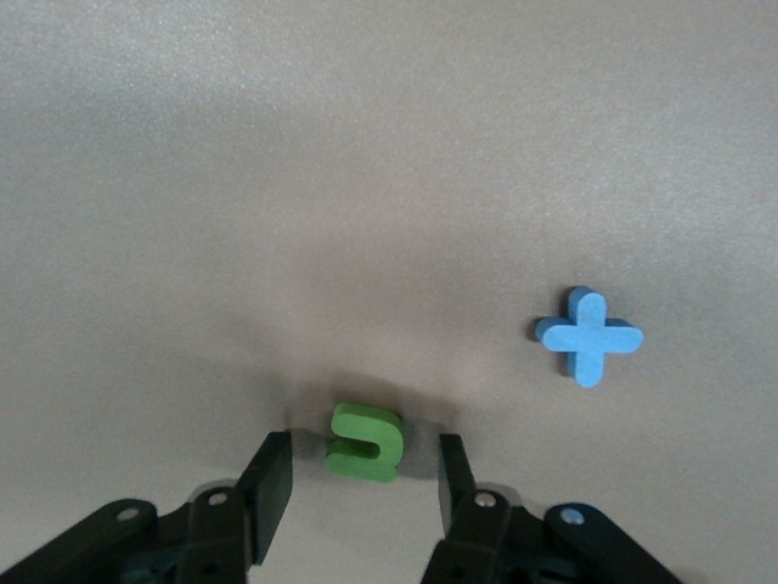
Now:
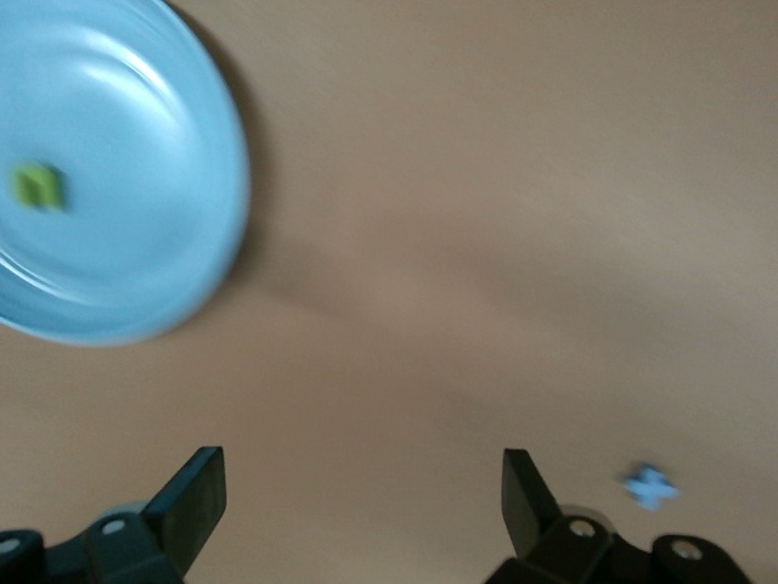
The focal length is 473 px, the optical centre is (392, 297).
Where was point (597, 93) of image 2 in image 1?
out of view
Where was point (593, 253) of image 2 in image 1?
out of view
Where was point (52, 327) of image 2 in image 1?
out of view
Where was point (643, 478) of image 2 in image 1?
[573, 317]
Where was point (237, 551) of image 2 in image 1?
out of view
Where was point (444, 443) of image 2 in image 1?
[132, 278]
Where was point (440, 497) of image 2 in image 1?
[158, 404]
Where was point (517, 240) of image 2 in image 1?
out of view
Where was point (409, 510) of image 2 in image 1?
[103, 439]
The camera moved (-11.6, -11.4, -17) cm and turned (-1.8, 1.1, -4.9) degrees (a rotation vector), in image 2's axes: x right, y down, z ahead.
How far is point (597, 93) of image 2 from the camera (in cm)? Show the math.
Match in image 1: out of view, so can't triangulate
Estimated depth ≈ 25.0 cm
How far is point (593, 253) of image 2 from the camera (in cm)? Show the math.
Match in image 1: out of view, so can't triangulate
Estimated depth ≈ 27.5 cm
